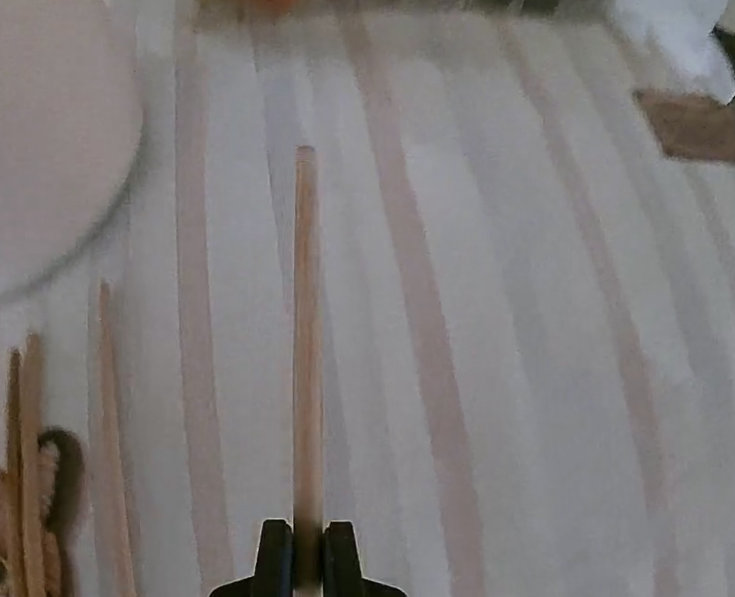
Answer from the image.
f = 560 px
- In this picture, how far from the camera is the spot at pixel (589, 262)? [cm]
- 21.7 cm
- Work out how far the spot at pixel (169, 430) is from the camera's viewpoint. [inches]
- 7.2 in
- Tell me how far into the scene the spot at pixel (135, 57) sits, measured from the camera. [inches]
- 9.8 in
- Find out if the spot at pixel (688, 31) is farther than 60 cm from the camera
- no
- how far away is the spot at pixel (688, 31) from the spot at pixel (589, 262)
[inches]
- 7.9 in
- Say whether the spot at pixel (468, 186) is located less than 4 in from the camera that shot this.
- no
